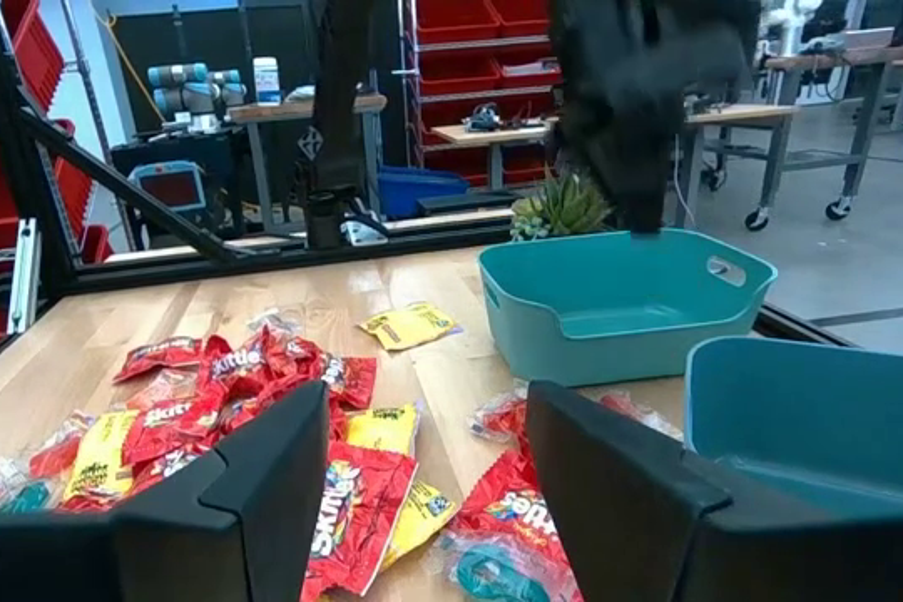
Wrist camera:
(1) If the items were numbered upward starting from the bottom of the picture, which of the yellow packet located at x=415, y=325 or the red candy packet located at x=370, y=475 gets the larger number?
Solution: the yellow packet
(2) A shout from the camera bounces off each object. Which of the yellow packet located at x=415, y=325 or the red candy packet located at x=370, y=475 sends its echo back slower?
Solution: the yellow packet
